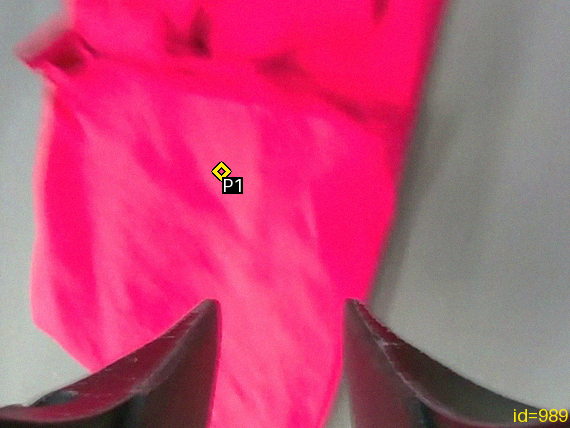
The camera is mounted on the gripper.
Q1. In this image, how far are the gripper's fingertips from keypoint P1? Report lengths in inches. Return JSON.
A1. {"estimate_in": 3.2}

